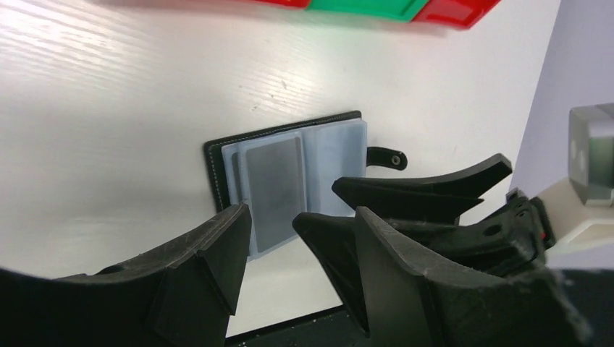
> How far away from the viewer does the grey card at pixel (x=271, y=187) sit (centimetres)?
Depth: 24.7 centimetres.
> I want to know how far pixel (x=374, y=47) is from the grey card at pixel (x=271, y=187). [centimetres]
~17.2 centimetres
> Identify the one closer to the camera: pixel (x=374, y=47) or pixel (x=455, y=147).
Pixel (x=374, y=47) is closest.
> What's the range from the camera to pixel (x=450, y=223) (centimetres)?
It's about 21.9 centimetres away.
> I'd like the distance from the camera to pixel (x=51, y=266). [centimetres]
It's roughly 17.2 centimetres from the lens.
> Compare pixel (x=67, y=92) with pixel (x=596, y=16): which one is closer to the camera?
Pixel (x=67, y=92), by the look of it.
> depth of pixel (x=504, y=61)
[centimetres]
I'd say 51.0 centimetres.
